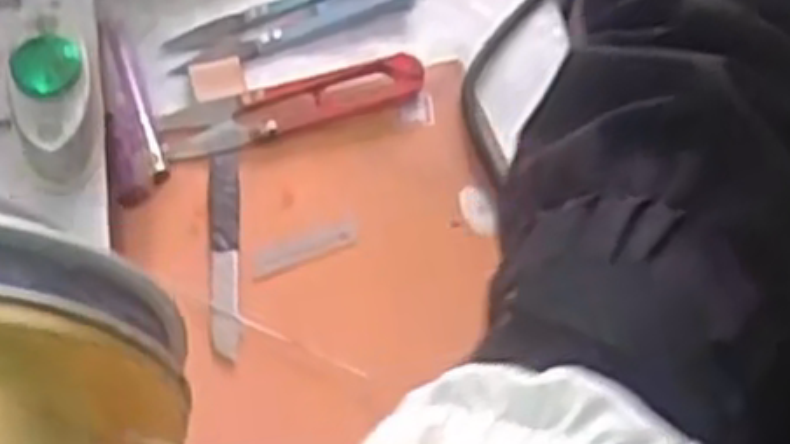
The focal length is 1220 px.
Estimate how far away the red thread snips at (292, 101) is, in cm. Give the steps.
Edges: (160, 141), (425, 75)
Physical span ≈ 10.1 cm
Apparent span = √((425 - 160)² + (141 - 75)²) = 273 px
Depth = focal length · physical span / apparent span = 1220 · 10.1 / 273 = 45.1 cm
